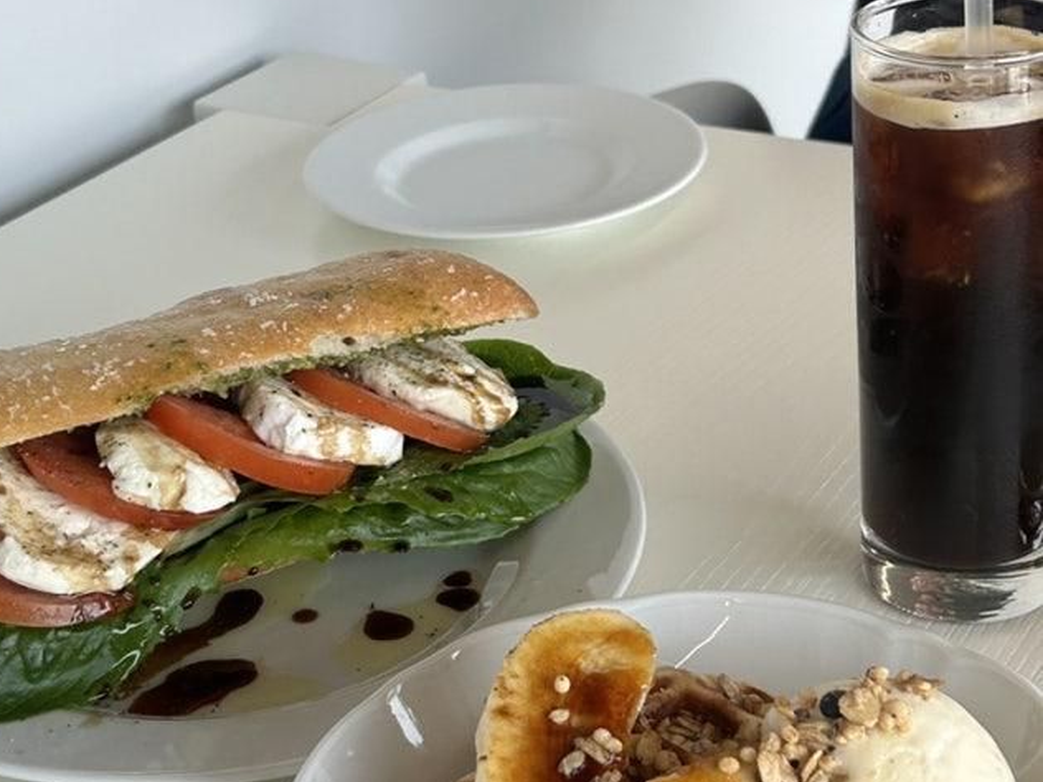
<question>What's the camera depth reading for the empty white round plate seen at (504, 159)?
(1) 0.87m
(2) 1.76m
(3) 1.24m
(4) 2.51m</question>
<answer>3</answer>
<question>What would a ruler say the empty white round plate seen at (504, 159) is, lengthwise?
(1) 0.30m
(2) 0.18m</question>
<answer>2</answer>
